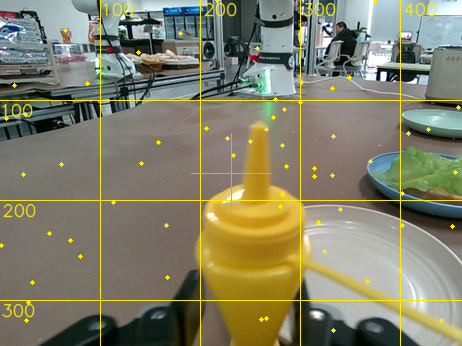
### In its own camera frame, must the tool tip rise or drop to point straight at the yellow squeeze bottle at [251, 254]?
up

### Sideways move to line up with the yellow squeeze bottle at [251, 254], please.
0.5 centimetres right

